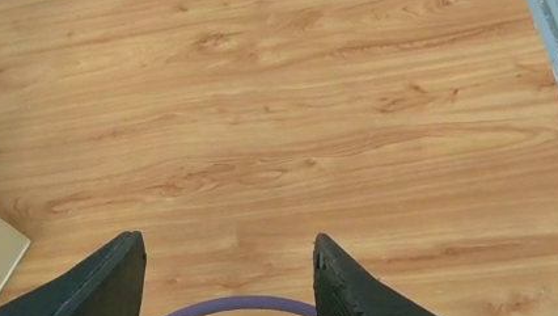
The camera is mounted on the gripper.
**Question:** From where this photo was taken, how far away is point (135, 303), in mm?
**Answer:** about 132 millimeters

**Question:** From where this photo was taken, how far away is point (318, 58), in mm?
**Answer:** about 647 millimeters

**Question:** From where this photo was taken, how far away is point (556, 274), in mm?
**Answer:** about 502 millimeters

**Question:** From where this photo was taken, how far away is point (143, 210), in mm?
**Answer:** about 583 millimeters

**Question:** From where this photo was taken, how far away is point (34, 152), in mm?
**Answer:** about 635 millimeters

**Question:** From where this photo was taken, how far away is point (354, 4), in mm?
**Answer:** about 678 millimeters

